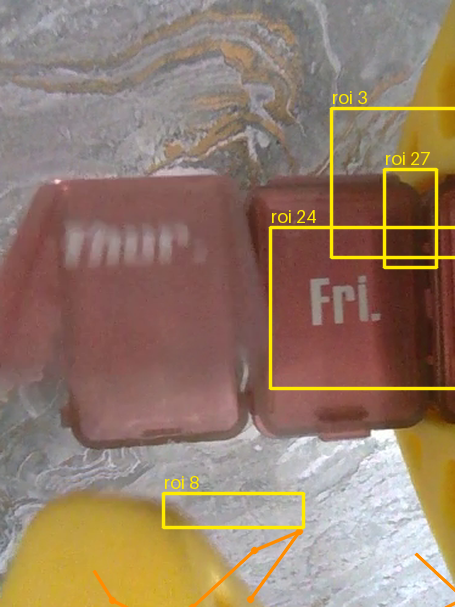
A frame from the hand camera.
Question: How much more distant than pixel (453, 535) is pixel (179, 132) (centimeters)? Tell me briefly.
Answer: 6.9 centimetres behind.

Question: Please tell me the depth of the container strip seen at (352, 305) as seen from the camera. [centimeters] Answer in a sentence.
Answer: That's 7.1 centimetres.

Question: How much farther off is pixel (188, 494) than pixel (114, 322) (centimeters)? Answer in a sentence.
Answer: Depth difference is 10.4 centimetres.

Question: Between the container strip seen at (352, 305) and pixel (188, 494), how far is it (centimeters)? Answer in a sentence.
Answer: That's roughly 12.9 centimetres.

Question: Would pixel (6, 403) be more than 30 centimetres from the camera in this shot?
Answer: No.

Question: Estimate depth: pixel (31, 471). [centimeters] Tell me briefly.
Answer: Estimated at 17.7 centimetres.

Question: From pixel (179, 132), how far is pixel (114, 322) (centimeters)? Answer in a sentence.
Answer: They're about 8.5 centimetres apart.

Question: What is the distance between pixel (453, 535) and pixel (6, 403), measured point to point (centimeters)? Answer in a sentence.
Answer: The distance is about 15.1 centimetres.

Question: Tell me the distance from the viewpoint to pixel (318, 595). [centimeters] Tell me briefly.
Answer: Maybe 18.3 centimetres.

